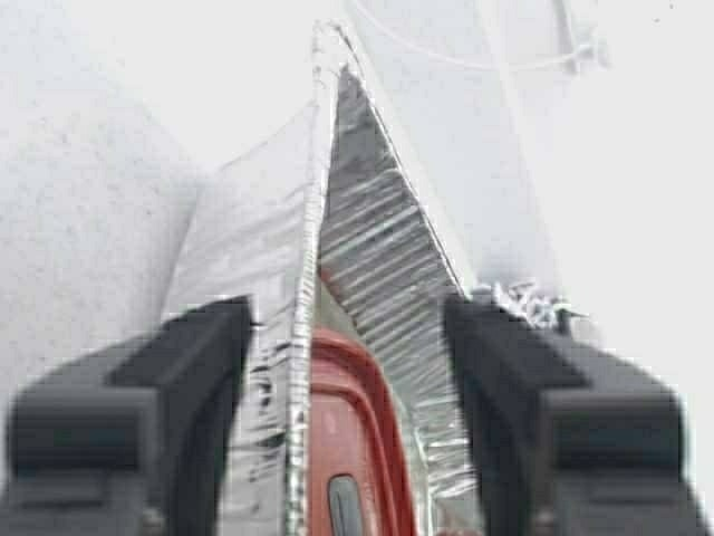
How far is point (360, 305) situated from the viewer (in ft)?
1.313

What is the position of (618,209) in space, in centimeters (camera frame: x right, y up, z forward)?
(28.9, 8.0, 80.6)

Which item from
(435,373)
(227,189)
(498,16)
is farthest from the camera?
(498,16)

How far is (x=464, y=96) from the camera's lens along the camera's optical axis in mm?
652

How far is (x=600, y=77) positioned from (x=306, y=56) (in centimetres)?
31.7

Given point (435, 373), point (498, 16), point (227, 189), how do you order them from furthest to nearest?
point (498, 16) → point (435, 373) → point (227, 189)

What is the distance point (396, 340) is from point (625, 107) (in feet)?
1.332

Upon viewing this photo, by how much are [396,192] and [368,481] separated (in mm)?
147

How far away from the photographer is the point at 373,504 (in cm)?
37.5

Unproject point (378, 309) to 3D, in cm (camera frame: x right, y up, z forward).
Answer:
(1.4, -1.4, 40.3)

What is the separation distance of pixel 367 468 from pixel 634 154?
0.506m

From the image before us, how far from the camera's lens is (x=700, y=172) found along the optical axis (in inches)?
30.08

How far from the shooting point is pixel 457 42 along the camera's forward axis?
61.0 centimetres

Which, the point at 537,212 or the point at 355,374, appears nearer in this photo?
the point at 355,374

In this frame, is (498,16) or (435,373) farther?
(498,16)

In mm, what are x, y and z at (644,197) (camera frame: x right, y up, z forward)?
(311, 92, 791)

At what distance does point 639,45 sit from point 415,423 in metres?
0.399

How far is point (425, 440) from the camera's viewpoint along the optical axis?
46.0 cm

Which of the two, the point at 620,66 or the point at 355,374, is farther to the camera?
the point at 620,66

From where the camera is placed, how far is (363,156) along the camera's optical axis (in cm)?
33.3

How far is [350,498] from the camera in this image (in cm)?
34.8

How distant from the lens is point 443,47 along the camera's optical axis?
612mm
